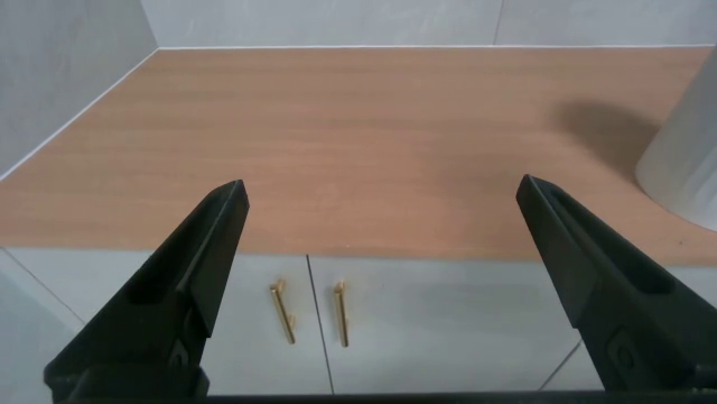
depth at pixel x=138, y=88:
28.0 in
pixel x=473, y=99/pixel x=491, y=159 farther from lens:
pixel x=473, y=99
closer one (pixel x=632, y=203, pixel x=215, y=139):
pixel x=632, y=203
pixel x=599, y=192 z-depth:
18.5 in
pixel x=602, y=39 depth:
32.7 in
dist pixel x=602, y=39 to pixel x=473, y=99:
17.0 in
